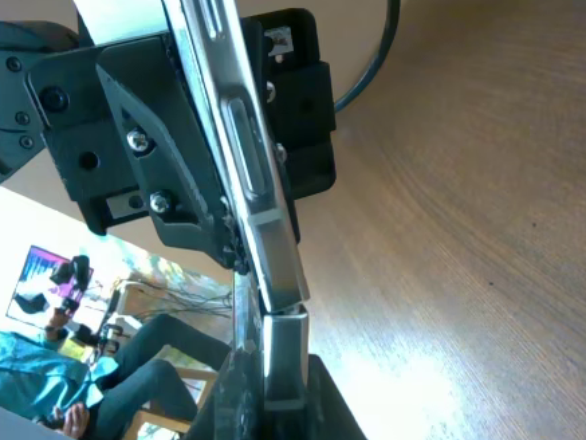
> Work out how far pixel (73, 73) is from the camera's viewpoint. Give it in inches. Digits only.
4.7
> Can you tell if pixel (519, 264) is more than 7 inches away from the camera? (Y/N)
Y
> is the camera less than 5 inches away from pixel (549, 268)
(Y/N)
N
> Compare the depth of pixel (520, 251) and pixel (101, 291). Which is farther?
pixel (101, 291)
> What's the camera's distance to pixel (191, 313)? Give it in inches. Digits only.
83.5
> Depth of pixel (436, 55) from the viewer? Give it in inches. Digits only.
22.7
